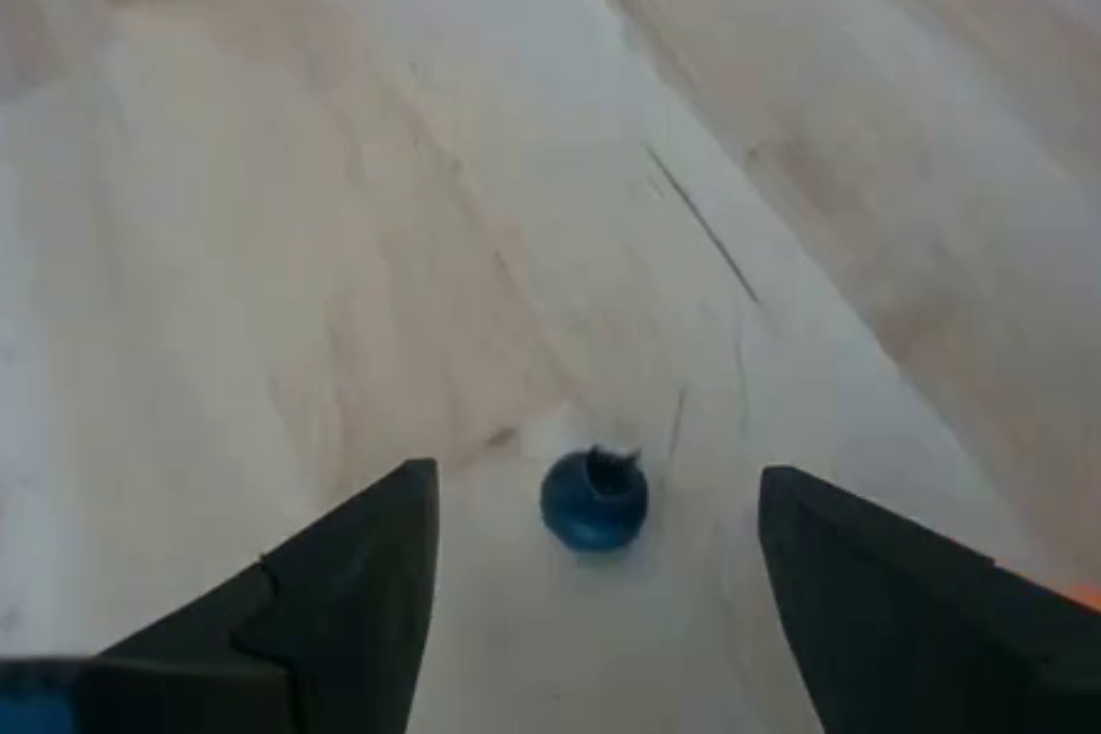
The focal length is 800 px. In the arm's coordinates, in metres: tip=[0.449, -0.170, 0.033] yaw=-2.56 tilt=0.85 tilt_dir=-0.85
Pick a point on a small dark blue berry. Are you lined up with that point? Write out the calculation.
Small dark blue berry: at (596, 500)
Where the gripper would land if lowered straight down: (604, 507)
Gap right in the image ≈ -0.001 m
Gap up in the image ≈ 0.001 m
Image right, in the arm's axes = (cos(yaw), sin(yaw)) = (cos(-2.56), sin(-2.56)) = (-0.836, -0.549)
Image up, in the arm's axes = (-sin(yaw), cos(yaw)) = (0.549, -0.836)
Move = gap right * image right + gap up * image up = -0.001 * (-0.836, -0.549) + 0.001 * (0.549, -0.836) = (0.001, 0.000) m
Target = tip + move = (0.449, -0.170) + (0.001, 0.000) = (0.450, -0.170) m
Distance to move = sqrt(0.001^2 + 0.000^2) = 0.001 m
Lined up (within 0.02 m)? 0.001 < 0.02, so yes
